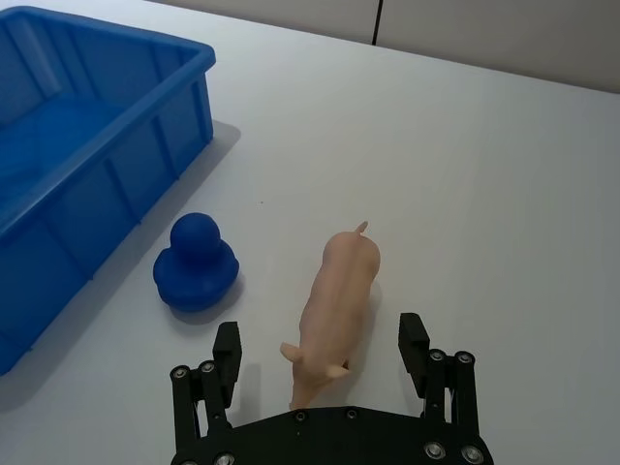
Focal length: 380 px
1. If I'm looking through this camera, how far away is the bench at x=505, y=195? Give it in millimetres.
299 millimetres
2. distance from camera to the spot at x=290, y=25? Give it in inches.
18.8 inches
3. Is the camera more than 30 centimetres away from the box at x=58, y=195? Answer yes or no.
No
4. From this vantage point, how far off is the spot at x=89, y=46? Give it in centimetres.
29.8 centimetres
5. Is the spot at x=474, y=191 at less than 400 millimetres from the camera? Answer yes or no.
Yes
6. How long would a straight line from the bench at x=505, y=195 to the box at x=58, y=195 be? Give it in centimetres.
29.8 centimetres
